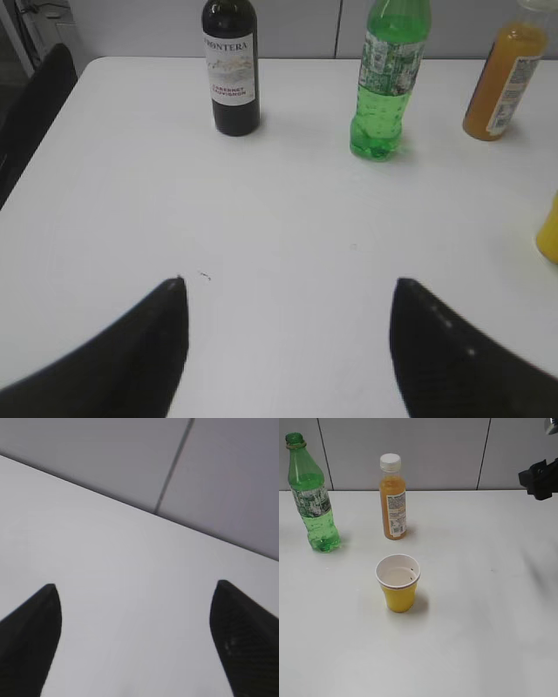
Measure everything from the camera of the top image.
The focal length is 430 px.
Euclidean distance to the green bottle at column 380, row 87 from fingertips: 0.37 metres
